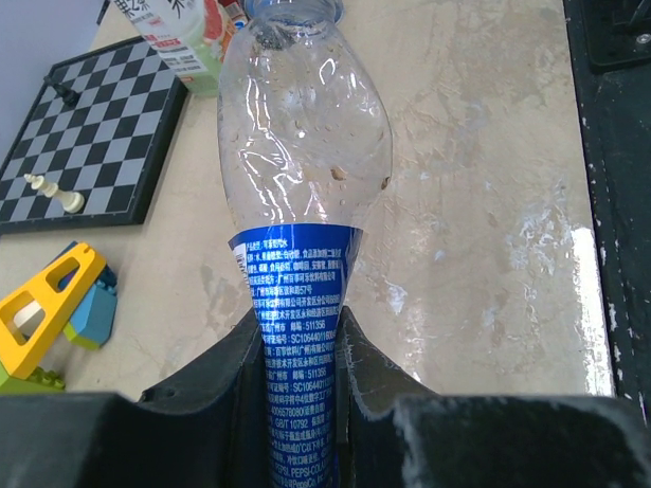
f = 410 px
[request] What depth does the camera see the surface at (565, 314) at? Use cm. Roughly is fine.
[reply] Depth: 28 centimeters.
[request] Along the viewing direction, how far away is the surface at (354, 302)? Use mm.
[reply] Its depth is about 336 millimeters.
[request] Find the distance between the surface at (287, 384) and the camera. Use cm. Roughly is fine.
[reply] That's 10 centimeters.
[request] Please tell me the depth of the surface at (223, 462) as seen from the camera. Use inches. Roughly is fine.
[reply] The surface at (223, 462) sits about 3 inches away.
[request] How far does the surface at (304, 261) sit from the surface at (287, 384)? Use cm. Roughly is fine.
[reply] I get 3 centimeters.
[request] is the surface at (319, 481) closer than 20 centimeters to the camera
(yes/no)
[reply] Yes
